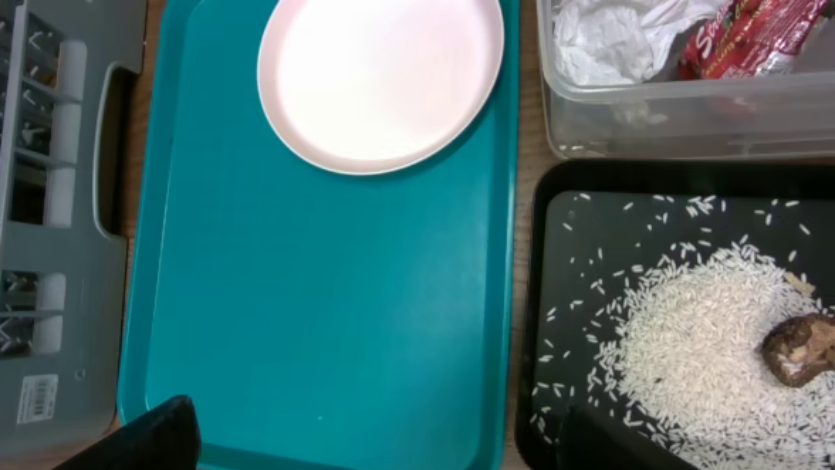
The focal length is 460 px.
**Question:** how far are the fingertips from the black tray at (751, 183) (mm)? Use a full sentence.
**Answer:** From the fingertips, the distance to the black tray at (751, 183) comes to 293 millimetres.

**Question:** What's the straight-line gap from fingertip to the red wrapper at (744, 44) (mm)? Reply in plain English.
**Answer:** Straight-line range from the fingertips to the red wrapper at (744, 44): 329 millimetres.

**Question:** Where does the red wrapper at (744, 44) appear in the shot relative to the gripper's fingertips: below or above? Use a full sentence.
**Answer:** In the shot, the red wrapper at (744, 44) is above the gripper's fingertips.

